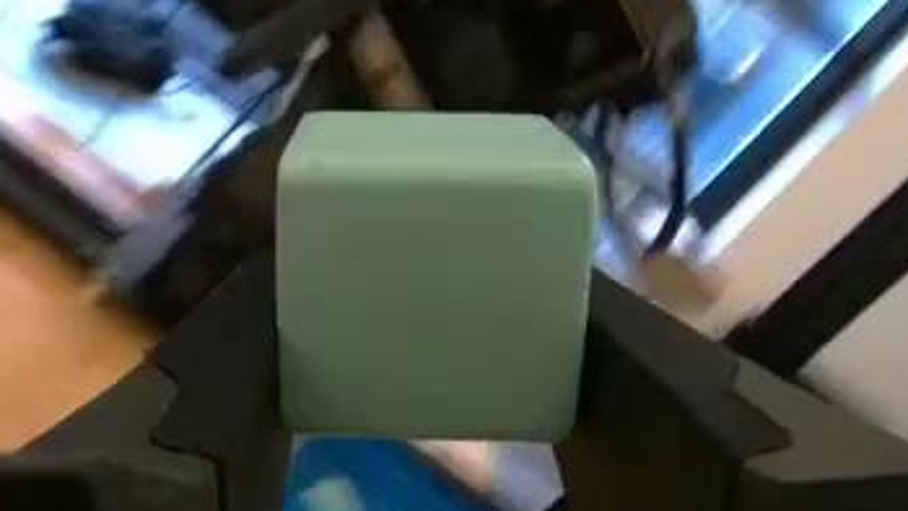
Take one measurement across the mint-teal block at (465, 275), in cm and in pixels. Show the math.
True span: about 3.0 cm
Opposite edges: (277, 272), (586, 278)
Span in pixels = sqrt((586 - 277)^2 + (278 - 272)^2) = 309 px
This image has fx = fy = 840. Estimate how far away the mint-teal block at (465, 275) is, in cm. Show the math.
Distance from the camera = focal length * true span / span in pixels = 840 * 3.0 / 309 = 8.2 cm
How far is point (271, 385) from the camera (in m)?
0.082
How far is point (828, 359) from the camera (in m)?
2.897
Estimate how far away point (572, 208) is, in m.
0.080
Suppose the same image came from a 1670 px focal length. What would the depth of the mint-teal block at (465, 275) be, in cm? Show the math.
Distance from the camera = focal length * true span / span in pixels = 1670 * 3.0 / 309 = 16.2 cm
